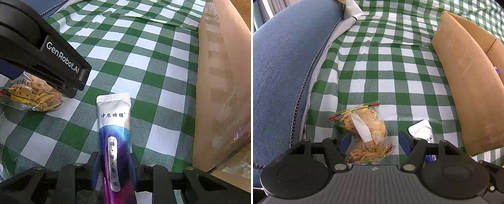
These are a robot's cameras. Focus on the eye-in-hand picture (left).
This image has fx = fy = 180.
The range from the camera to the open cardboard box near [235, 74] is 0.11 meters.
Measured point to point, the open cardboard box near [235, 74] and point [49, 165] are 0.19 meters apart.
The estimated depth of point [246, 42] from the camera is 0.10 meters.
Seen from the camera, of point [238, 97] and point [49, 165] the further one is point [49, 165].
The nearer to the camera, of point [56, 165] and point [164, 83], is point [56, 165].
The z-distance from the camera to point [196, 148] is 0.16 meters.
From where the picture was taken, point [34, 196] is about 0.06 meters away.
